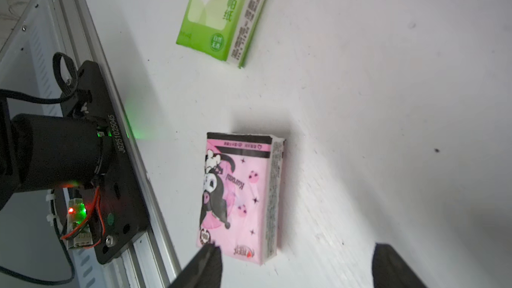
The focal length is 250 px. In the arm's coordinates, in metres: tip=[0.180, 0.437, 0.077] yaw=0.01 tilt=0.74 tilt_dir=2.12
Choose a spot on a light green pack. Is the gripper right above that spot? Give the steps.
Light green pack: at (221, 6)
Spot straight below the gripper: (338, 219)
Offset right in the image ≈ -0.073 m
Offset up in the image ≈ 0.133 m
Image right, in the arm's axes = (cos(yaw), sin(yaw)) = (cos(0.01), sin(0.01)) = (1.000, 0.010)
Image up, in the arm's axes = (-sin(yaw), cos(yaw)) = (-0.010, 1.000)
Move = offset right × image right + offset up × image up = -0.073 × (1.000, 0.010) + 0.133 × (-0.010, 1.000) = (-0.074, 0.132) m
Target = tip + move = (0.180, 0.437) + (-0.074, 0.132) = (0.106, 0.569) m
Distance to move = √((-0.074)² + 0.132²) = 0.151 m
Lined up (within 0.02 m)? 0.151 ≥ 0.02, so no
